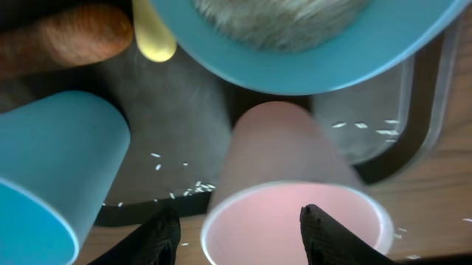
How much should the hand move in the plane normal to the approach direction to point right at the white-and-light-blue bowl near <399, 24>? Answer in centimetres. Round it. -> right by 6 cm; up by 7 cm
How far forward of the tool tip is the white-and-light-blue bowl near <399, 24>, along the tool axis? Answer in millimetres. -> 31 mm
